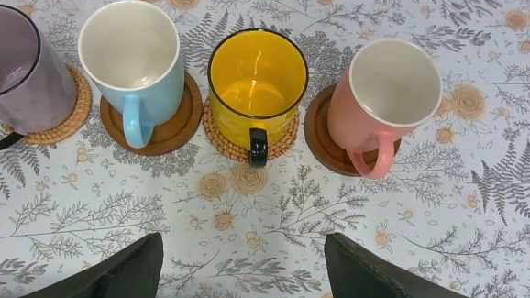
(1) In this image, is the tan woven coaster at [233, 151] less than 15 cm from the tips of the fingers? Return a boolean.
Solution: False
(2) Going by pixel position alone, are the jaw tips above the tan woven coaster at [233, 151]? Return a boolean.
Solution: False
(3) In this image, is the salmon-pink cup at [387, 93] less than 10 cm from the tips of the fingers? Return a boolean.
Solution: False
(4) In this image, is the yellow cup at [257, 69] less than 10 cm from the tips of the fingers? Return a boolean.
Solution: False
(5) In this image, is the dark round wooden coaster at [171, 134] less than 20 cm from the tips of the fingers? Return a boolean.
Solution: False
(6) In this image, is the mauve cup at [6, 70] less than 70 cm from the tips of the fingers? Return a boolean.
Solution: True
